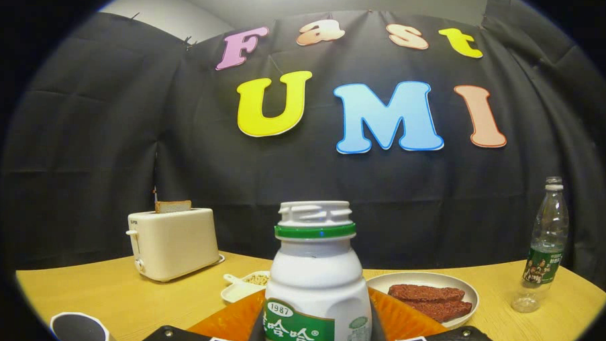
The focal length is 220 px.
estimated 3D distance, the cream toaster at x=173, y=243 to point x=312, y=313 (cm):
42.8
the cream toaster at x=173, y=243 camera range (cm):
38.2
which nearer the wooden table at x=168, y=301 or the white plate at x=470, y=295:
white plate
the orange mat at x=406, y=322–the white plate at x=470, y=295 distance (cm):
25.9
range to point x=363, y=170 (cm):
58.1
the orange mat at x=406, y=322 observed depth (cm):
7.4
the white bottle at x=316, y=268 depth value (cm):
8.3
